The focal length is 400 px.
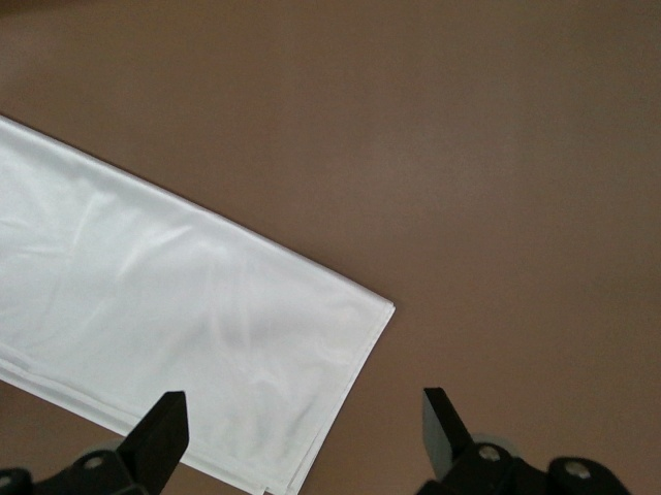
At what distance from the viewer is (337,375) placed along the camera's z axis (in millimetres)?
575

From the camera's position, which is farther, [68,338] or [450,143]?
[68,338]

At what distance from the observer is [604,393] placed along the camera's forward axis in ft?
1.851

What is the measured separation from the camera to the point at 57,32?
0.553 meters

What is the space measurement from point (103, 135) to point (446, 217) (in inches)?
19.52

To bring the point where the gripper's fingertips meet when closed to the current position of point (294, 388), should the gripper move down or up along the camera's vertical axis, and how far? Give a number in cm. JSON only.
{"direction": "down", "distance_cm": 14.2}

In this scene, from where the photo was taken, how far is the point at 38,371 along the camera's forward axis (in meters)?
0.589

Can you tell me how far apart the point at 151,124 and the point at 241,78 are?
0.465 feet

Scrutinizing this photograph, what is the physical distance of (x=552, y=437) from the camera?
1.881 feet

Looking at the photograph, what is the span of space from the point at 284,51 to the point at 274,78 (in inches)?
1.57

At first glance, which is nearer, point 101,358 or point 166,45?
point 166,45

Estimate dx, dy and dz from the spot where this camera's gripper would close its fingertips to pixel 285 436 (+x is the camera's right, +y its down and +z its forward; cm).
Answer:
(-5.9, 21.7, 42.2)

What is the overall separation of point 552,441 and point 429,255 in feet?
1.076

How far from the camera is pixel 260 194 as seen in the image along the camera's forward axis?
22.03 inches

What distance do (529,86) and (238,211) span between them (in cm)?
43.2

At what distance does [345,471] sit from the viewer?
1.938 feet

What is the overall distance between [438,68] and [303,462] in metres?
0.593

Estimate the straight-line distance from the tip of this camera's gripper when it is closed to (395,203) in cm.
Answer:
42.0

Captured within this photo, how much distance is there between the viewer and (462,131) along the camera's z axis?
21.31 inches

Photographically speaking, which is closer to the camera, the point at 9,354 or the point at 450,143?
the point at 450,143

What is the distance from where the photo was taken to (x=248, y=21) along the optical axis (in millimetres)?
541

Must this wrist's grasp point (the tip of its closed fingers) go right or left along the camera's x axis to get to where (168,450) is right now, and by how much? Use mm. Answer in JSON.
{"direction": "left", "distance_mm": 43}

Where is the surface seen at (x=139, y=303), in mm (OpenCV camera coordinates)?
(-280, 79, 577)

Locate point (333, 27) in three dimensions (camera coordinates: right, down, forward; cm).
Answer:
(0.0, -30.0, 53.7)

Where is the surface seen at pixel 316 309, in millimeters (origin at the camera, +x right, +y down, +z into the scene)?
(-23, 86, 567)
